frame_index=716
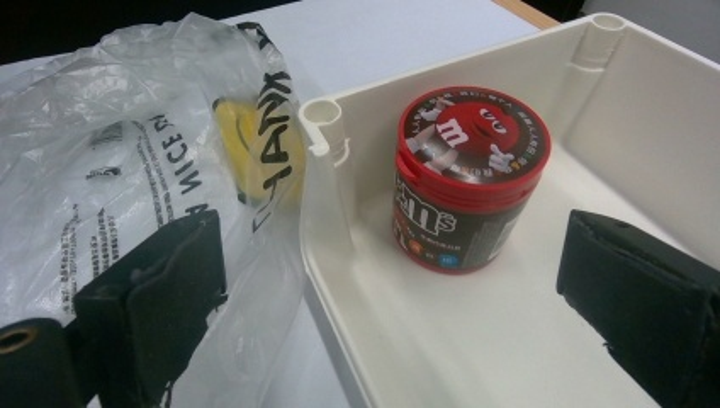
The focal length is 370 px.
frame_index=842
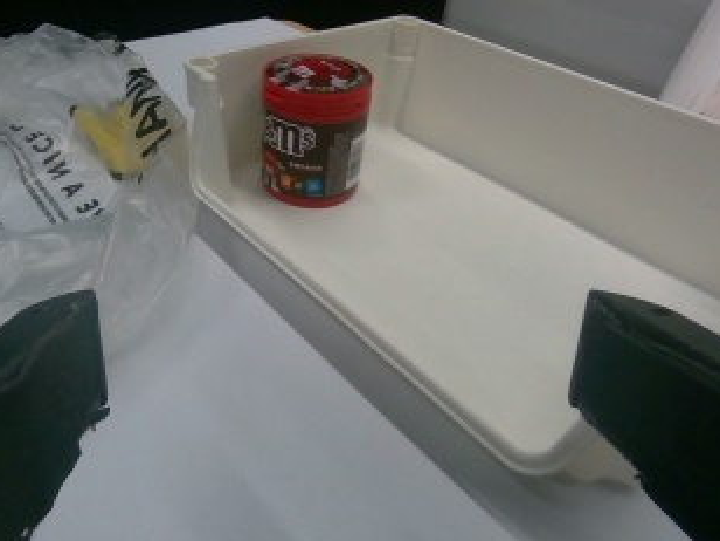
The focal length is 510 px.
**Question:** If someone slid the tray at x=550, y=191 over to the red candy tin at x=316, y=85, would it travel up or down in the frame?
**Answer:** Up

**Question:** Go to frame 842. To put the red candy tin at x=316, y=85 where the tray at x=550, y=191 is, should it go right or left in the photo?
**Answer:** Right

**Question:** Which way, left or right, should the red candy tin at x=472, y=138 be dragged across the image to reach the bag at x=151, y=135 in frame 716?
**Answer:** Left

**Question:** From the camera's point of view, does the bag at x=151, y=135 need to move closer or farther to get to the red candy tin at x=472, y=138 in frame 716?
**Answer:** Closer

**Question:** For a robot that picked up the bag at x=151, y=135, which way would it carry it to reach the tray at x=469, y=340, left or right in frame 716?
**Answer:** Right

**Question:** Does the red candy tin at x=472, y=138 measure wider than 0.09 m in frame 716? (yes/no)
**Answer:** No

